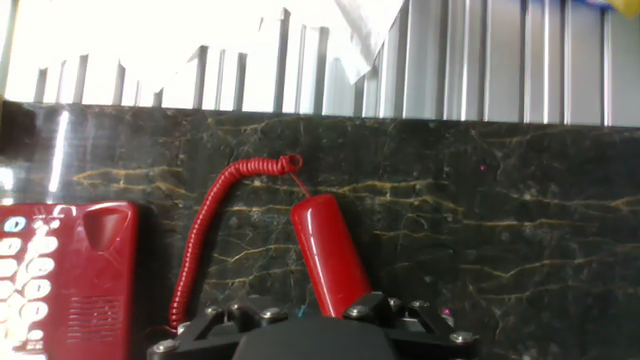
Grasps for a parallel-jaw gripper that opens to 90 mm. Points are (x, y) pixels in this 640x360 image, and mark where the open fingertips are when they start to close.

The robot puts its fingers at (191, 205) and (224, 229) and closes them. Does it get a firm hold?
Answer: Yes

